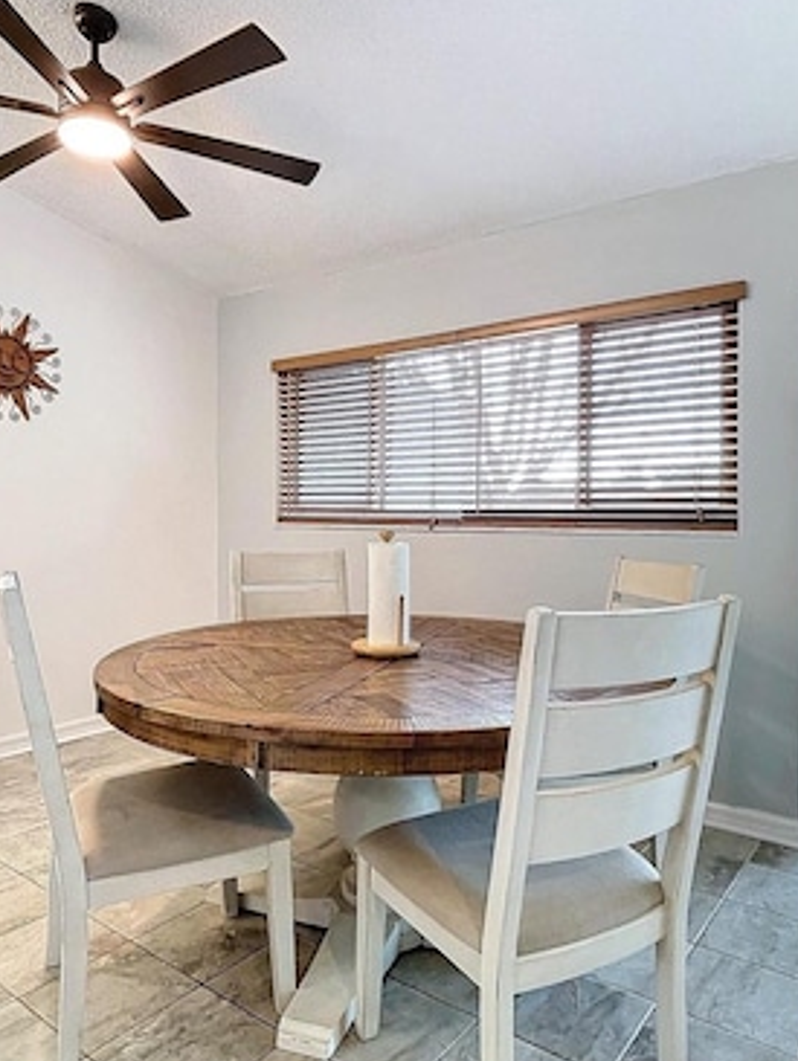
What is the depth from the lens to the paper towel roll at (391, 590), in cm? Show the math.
Opposite edges: (388, 530), (388, 652)
Actual size parallel to the image plane ≈ 32.4 cm
Size in pixels = 652 - 530 = 122 px
Focal length ≈ 760 px
Depth = focal length × actual size / size in pixels = 760 × 32.4 / 122 = 201.8 cm
